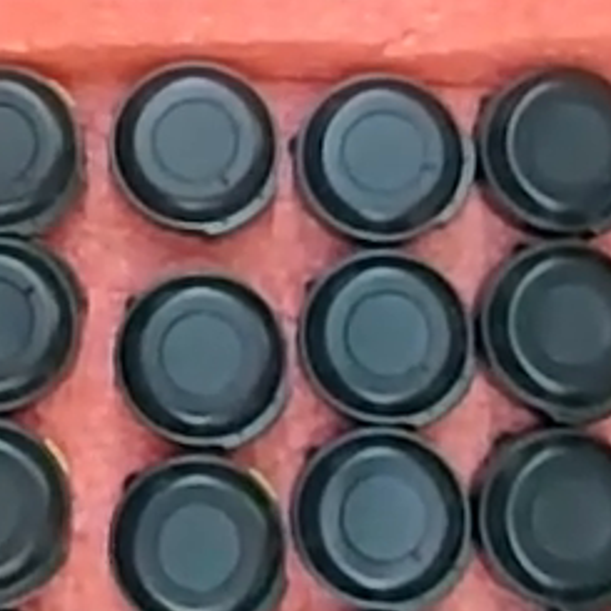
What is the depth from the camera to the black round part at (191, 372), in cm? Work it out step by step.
Edge pixels: (201, 274), (201, 447)
Actual size across the view ≈ 3.0 cm
Size in the image = 447 - 274 = 173 px
Focal length ≈ 1480 px
Depth = focal length · actual size / size in the image = 1480 · 3.0 / 173 = 25.7 cm
